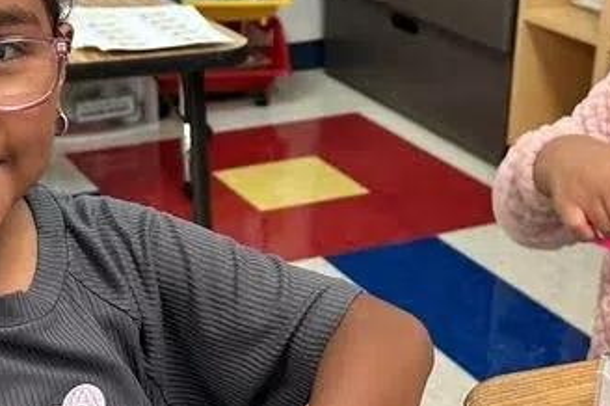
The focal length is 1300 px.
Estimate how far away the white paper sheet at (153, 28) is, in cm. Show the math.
Opposite edges: (71, 41), (236, 34)
Physical size ≈ 25.2 cm
Apparent size = √((236 − 71)² + (41 − 34)²) = 165 px
Depth = focal length × physical size ÷ apparent size = 1300 × 25.2 ÷ 165 = 198.5 cm
